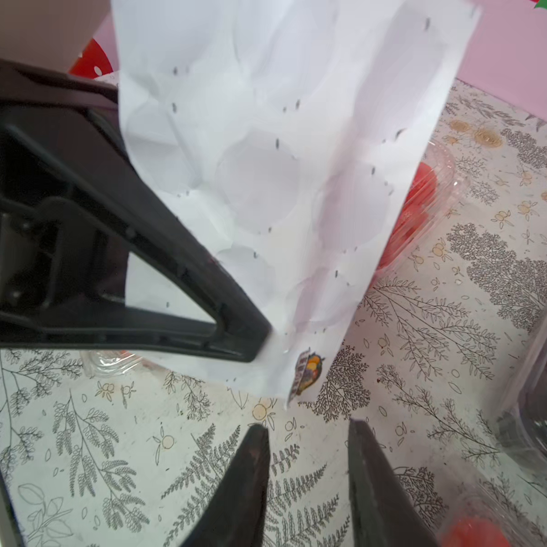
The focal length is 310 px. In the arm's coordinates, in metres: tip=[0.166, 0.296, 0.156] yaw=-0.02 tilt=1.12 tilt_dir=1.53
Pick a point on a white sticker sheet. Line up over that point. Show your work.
White sticker sheet: pixel (276, 167)
Spot straight below the gripper: (297, 485)
Gap right in the image: about -0.011 m
Gap up in the image: about 0.045 m
Image right, in the arm's axes = (cos(yaw), sin(yaw)) = (cos(-0.02), sin(-0.02)) = (1.000, -0.020)
Image up, in the arm's axes = (-sin(yaw), cos(yaw)) = (0.020, 1.000)
Move = gap right * image right + gap up * image up = -0.011 * (1.000, -0.020) + 0.045 * (0.020, 1.000) = (-0.010, 0.045) m
Target = tip + move = (0.166, 0.296) + (-0.010, 0.045) = (0.156, 0.341) m
Length of the move = sqrt((-0.010)^2 + 0.045^2) = 0.046 m
Already lined up (within 0.02 m)? 0.046 >= 0.02, so no
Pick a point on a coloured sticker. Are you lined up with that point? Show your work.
Coloured sticker: pixel (307, 370)
Spot straight below the gripper: (297, 485)
Gap right in the image: about 0.000 m
Gap up in the image: about 0.021 m
Image right, in the arm's axes = (cos(yaw), sin(yaw)) = (cos(-0.02), sin(-0.02)) = (1.000, -0.020)
Image up, in the arm's axes = (-sin(yaw), cos(yaw)) = (0.020, 1.000)
Move = gap right * image right + gap up * image up = 0.000 * (1.000, -0.020) + 0.021 * (0.020, 1.000) = (0.000, 0.021) m
Target = tip + move = (0.166, 0.296) + (0.000, 0.021) = (0.166, 0.317) m
Length of the move = sqrt(0.000^2 + 0.021^2) = 0.021 m
Lined up (within 0.02 m)? 0.021 >= 0.02, so no
